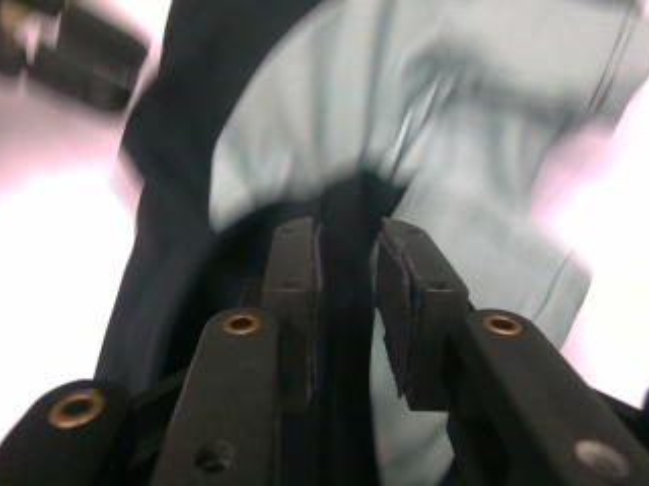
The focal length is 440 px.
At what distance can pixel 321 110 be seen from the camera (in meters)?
0.204

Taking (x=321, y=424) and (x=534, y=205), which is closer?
(x=321, y=424)

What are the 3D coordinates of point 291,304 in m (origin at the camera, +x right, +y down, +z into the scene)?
(-0.006, 0.011, 0.076)

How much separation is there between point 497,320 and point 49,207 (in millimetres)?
222

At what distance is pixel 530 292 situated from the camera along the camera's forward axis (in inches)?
6.85

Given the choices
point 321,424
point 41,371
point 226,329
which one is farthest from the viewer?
point 41,371

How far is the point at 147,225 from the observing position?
20.3 centimetres

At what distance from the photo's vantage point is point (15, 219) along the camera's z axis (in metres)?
0.214

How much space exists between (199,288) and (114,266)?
0.049 metres

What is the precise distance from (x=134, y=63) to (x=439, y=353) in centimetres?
19.8

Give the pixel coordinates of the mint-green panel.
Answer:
[449, 112]

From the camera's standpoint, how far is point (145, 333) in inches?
6.90

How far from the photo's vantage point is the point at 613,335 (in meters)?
0.179

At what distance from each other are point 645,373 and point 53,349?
237 millimetres

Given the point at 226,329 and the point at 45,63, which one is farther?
the point at 45,63

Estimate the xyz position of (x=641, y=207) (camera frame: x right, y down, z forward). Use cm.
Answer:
(14.6, -1.6, 20.7)

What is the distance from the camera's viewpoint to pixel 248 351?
65 millimetres

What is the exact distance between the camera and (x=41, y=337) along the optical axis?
184 mm
